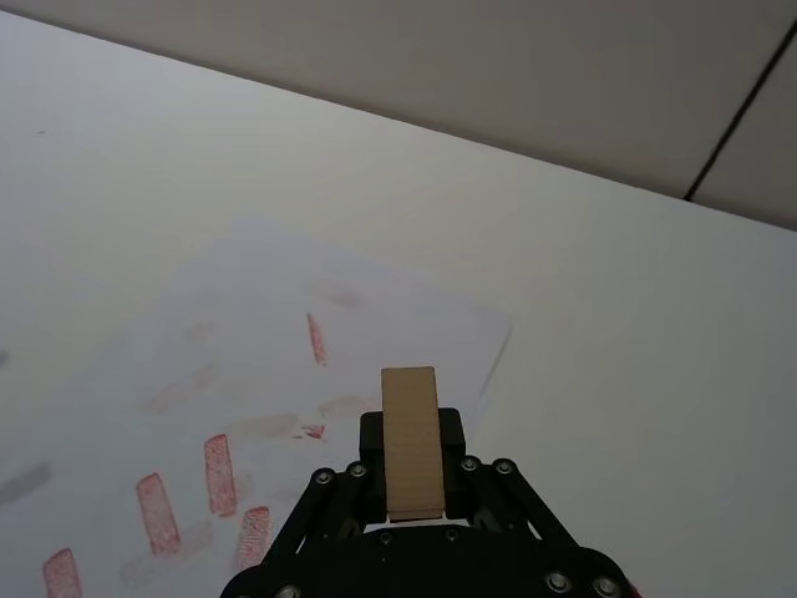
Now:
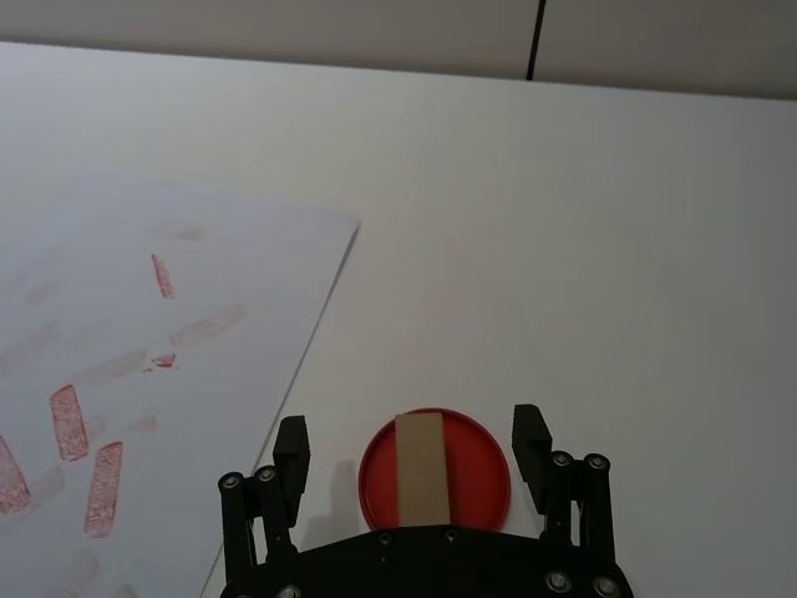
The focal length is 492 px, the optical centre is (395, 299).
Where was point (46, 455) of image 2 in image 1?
[197, 504]
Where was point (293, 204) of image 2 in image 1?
[446, 289]
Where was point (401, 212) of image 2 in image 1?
[554, 320]
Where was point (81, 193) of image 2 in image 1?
[243, 234]
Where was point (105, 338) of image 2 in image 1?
[258, 393]
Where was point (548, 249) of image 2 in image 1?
[702, 393]
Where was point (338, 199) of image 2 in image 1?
[491, 293]
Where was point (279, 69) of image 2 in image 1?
[440, 140]
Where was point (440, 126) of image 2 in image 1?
[597, 234]
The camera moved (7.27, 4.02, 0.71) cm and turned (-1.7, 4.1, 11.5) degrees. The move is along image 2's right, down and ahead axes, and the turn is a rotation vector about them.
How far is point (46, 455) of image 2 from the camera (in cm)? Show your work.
In image 1: (197, 504)
Lens distortion: small
With the camera's turn undone = (197, 504) rotated by (1.7, -4.1, -11.5) degrees = (203, 532)
Disparity in x = 203 - 46 = 157 px
Pixels from centre = 203 - 395 = -192 px
Depth = (focal length * move right - pixels from centre * move ahead) / disparity = (492 * 7.27 - (-192) * 0.71) / 157 = (3576.84 - (-136.32)) / 157 = 3713.16 / 157 = 23.7 cm
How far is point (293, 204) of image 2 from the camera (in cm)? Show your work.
In image 1: (446, 289)
Lens distortion: small
With the camera's turn undone = (446, 289) rotated by (1.7, -4.1, -11.5) degrees = (406, 268)
Disparity in x = 406 - 293 = 113 px
Pixels from centre = 406 - 395 = 11 px
Depth = (focal length * move right - pixels from centre * move ahead) / disparity = (492 * 7.27 - 11 * 0.71) / 113 = (3576.84 - 7.81) / 113 = 3569.03 / 113 = 31.6 cm
